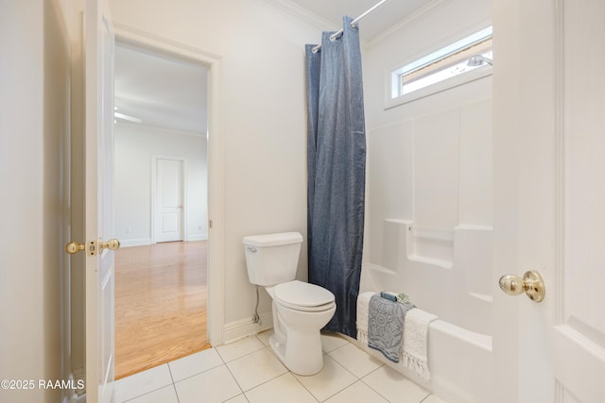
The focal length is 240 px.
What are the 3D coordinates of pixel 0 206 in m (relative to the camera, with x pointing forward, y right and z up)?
(0.60, -0.74, -0.01)

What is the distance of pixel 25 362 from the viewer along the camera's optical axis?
71cm

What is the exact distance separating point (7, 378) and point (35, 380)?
0.85 ft

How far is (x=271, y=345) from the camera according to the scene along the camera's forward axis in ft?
5.56

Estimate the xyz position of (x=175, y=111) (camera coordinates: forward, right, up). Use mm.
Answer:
(4332, -2253, 1591)

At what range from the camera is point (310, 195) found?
210cm

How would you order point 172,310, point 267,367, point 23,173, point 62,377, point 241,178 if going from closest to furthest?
point 23,173 → point 62,377 → point 267,367 → point 241,178 → point 172,310

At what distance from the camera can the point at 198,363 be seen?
154 centimetres

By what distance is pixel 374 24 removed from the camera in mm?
2219

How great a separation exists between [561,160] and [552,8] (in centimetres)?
29

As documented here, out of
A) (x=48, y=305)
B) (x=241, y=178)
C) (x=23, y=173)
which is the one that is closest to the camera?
(x=23, y=173)

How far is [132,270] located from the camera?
3.45m

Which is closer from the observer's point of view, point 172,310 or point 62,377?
point 62,377

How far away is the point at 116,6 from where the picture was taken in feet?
4.64

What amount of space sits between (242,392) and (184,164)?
5.47 metres

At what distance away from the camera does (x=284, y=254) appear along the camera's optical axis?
179 centimetres

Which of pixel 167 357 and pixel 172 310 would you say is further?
pixel 172 310

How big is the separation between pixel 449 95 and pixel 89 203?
224 cm

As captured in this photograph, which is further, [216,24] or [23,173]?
[216,24]

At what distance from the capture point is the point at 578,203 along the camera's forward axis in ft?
1.36

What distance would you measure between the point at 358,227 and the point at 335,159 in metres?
0.55

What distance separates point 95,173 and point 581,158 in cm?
130

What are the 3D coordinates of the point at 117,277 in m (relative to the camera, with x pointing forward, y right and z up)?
(3.11, -2.35, -0.98)
